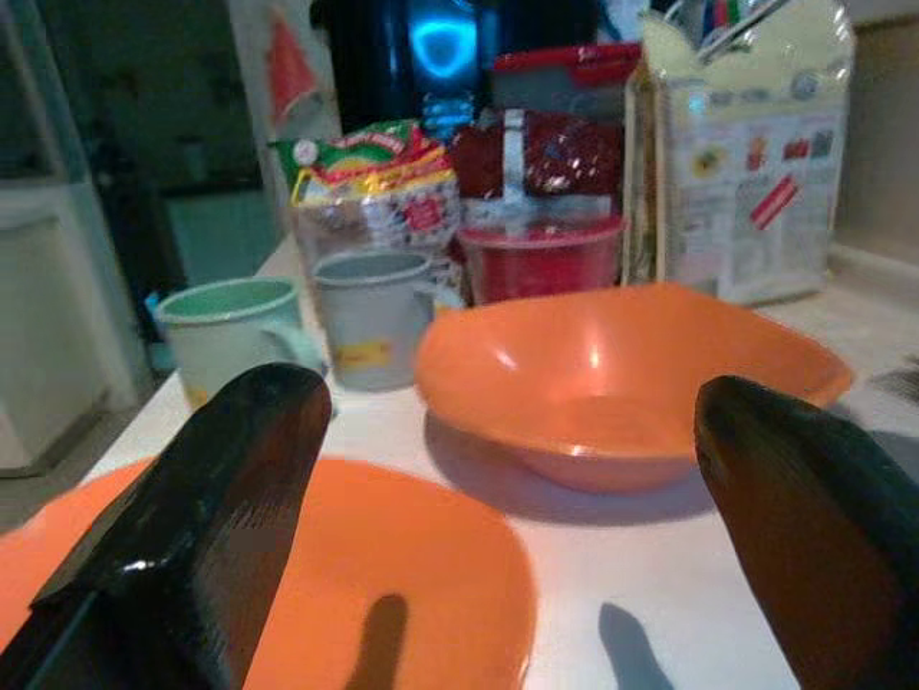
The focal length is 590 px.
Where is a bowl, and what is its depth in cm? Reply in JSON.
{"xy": [618, 374], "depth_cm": 34.4}
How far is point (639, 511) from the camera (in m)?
0.256
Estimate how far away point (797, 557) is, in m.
0.075
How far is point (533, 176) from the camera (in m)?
0.495
